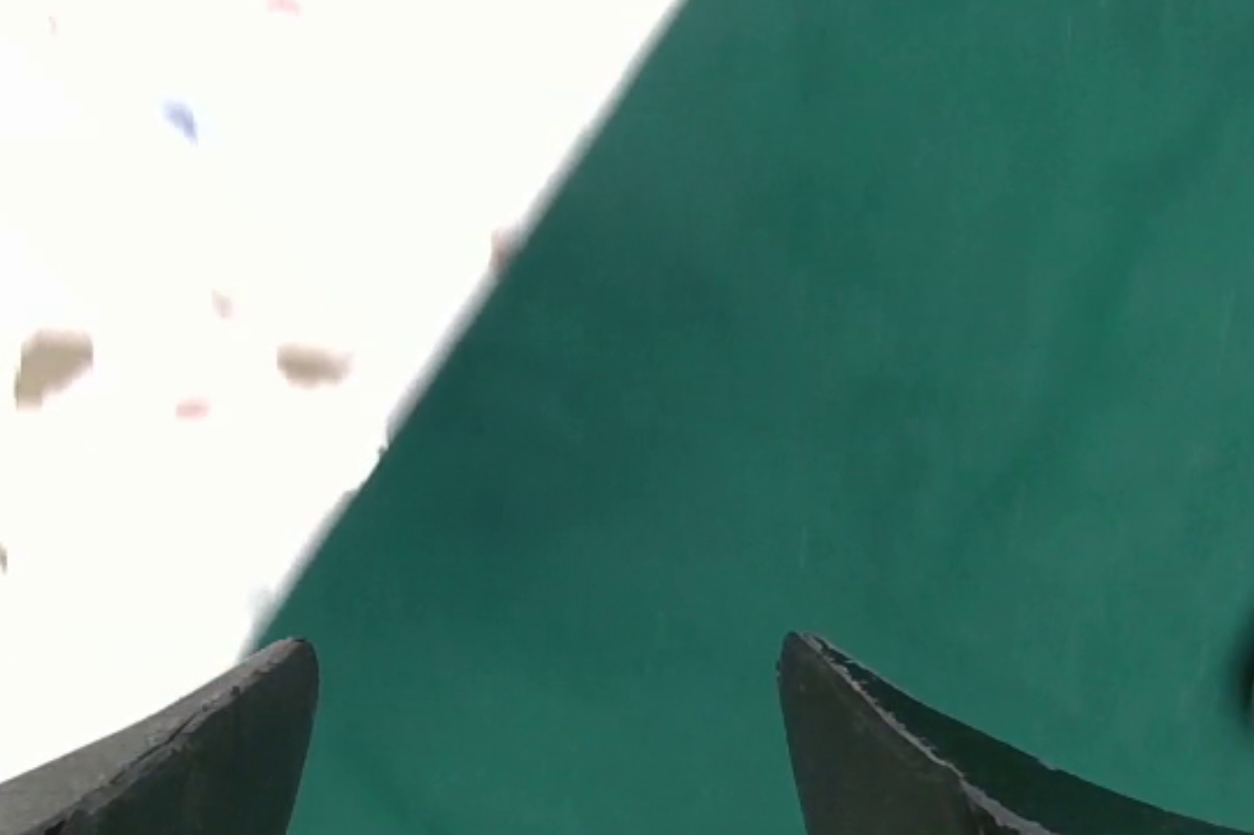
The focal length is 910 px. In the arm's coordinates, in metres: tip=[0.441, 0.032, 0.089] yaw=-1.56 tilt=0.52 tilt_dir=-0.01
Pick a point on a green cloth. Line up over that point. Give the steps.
Green cloth: at (906, 340)
Where the gripper would land: (557, 510)
Error right in the picture ≈ 0.078 m
Error up in the picture ≈ 0.040 m
Picture right, in the arm's axes = (cos(yaw), sin(yaw)) = (cos(-1.56), sin(-1.56)) = (0.011, -1.000)
Picture up, in the arm's axes = (-sin(yaw), cos(yaw)) = (1.000, 0.011)
Move = error right · picture right + error up · picture up = 0.078 · (0.011, -1.000) + 0.040 · (1.000, 0.011) = (0.041, -0.078) m
Target = tip + move = (0.441, 0.032) + (0.041, -0.078) = (0.482, -0.046) m
Length of the move = √(0.041² + (-0.078)²) = 0.088 m
Lined up before moving (within 0.02 m)? 0.088 ≥ 0.02, so no
